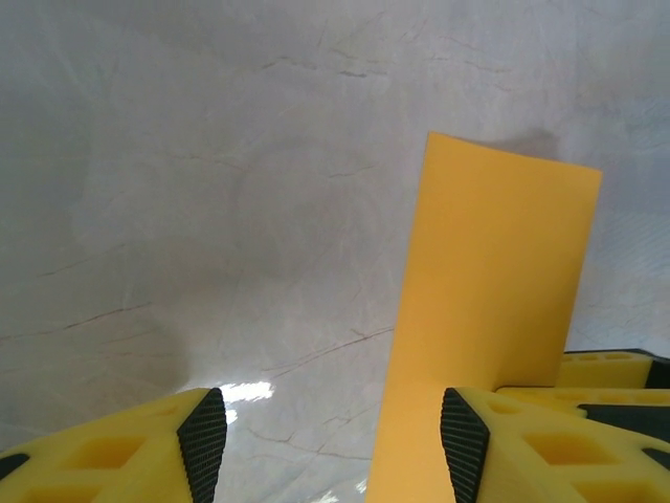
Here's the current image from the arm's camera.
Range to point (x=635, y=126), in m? 0.237 m.
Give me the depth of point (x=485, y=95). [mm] 148 mm.
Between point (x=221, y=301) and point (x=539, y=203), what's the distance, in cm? 13.6 cm.
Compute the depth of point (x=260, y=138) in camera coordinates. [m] 0.099 m.
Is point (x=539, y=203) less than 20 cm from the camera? Yes.
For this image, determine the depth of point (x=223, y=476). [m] 0.112 m.
